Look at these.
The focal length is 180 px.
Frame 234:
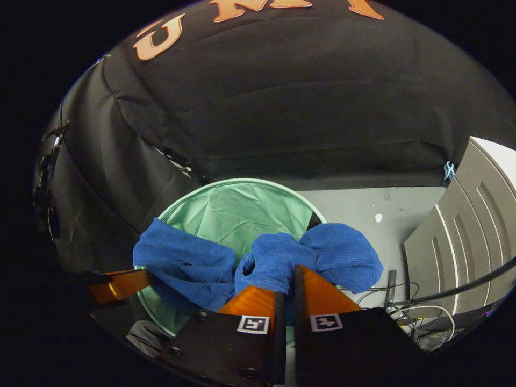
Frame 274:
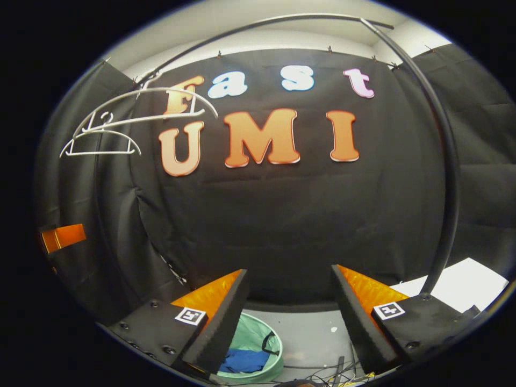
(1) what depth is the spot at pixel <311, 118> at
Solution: 80.8 cm.
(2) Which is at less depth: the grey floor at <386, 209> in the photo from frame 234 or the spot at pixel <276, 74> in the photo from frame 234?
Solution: The spot at pixel <276, 74> in the photo from frame 234 sits closer.
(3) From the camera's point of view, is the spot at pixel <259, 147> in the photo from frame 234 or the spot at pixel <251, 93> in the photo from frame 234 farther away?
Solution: My answer is the spot at pixel <259, 147> in the photo from frame 234.
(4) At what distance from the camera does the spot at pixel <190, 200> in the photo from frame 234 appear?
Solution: Roughly 41.6 cm.
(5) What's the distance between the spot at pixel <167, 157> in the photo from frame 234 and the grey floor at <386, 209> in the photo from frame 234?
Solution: Straight line: 135.9 cm.
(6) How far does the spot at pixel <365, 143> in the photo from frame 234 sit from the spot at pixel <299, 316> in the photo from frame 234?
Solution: I get 87.7 cm.
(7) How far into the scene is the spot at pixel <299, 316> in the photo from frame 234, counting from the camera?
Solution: Roughly 7.1 cm from the viewpoint.
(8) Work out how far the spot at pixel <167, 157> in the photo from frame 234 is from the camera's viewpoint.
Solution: Approximately 90.4 cm.
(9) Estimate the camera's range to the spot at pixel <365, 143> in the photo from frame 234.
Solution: Estimated at 69.6 cm.
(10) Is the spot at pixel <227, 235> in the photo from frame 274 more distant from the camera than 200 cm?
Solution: No.
